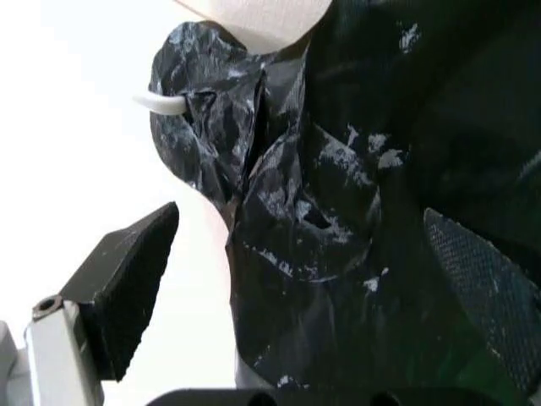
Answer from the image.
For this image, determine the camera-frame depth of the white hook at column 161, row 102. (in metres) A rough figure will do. approx. 0.13 m
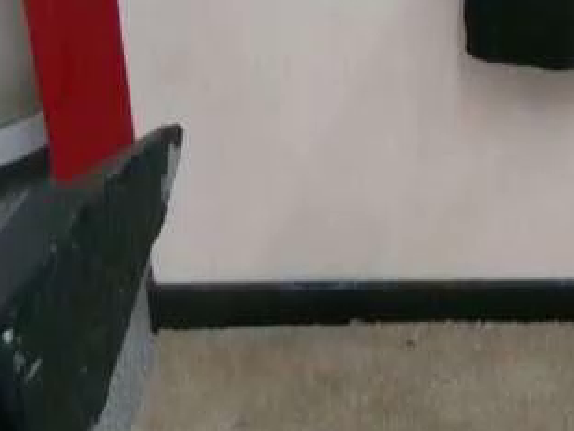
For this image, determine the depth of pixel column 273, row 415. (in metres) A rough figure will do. approx. 0.75 m
